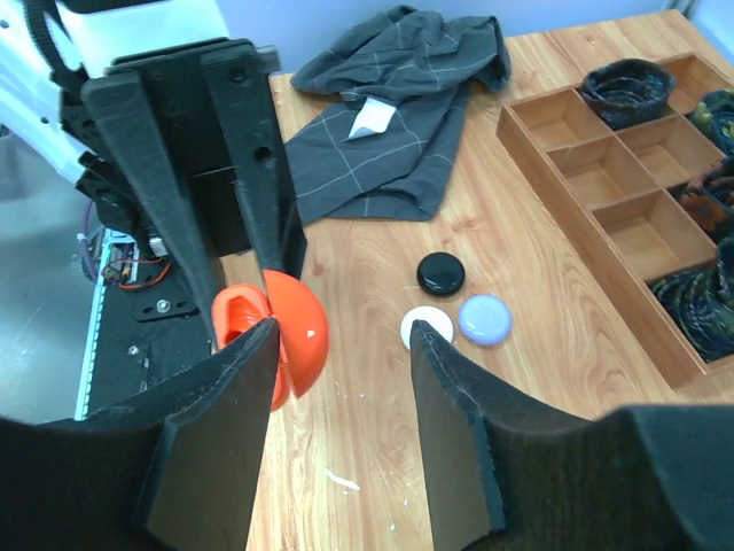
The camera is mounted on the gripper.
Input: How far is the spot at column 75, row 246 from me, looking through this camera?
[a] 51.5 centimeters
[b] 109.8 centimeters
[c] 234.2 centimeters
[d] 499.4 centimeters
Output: a
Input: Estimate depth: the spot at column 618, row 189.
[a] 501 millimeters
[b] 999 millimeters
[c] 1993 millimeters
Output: a
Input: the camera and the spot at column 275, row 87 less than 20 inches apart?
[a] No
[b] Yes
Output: a
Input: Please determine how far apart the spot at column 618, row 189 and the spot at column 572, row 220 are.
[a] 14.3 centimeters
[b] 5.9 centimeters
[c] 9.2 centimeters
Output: c
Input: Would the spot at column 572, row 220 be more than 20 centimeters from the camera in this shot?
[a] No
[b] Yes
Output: b
